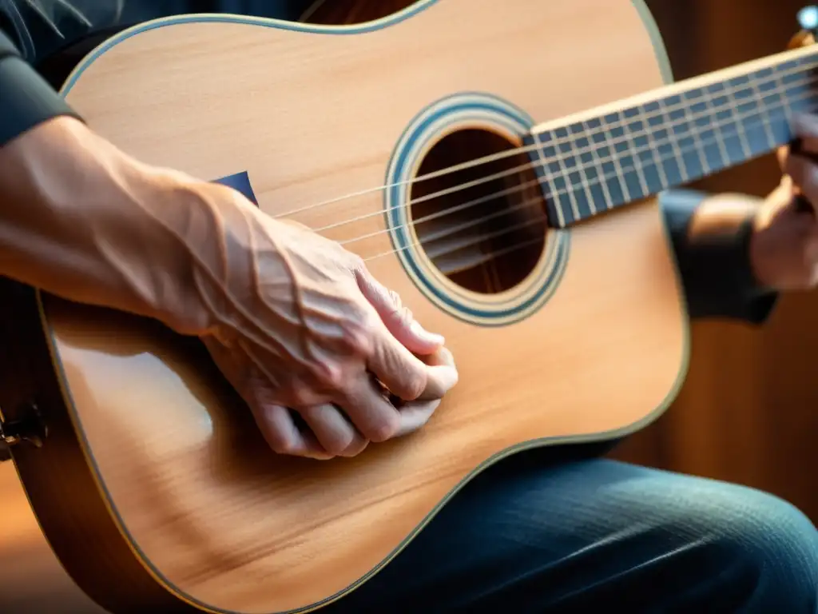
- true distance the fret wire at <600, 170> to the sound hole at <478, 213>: 8.1 centimeters
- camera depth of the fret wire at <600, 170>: 71.6 centimeters
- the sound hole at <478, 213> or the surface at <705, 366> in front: The sound hole at <478, 213>
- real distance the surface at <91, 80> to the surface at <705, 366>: 66.6 centimeters
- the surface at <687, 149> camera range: 74.3 centimeters
